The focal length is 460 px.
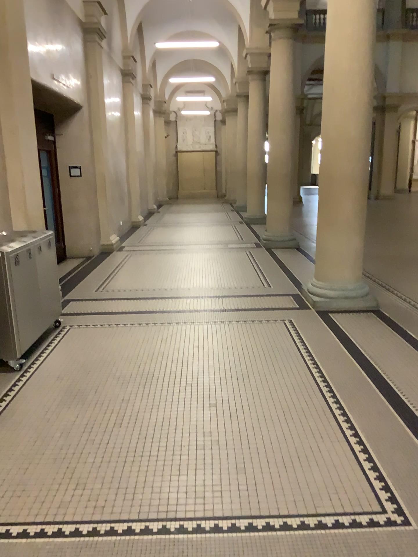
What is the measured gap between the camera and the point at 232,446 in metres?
2.68

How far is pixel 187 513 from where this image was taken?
2.16 meters

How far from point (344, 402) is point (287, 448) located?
26.6 inches

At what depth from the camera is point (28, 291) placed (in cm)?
394

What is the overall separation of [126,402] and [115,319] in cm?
181

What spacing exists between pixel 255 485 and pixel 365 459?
25.5 inches

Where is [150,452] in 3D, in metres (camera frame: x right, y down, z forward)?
(-0.33, 1.03, 2.64)

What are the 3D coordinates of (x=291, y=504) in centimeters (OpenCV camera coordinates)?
(40, 111, 221)

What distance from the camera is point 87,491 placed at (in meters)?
2.33

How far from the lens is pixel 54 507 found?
2.23m

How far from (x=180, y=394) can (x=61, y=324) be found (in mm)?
2004

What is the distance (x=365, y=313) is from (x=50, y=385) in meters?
3.25

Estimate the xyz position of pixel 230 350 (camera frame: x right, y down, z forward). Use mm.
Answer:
(200, 689, 4086)

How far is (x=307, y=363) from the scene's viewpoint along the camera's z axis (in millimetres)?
3746

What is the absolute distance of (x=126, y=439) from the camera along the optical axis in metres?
2.76

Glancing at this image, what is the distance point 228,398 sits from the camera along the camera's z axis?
10.6 ft

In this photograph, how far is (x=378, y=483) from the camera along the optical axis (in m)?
2.34
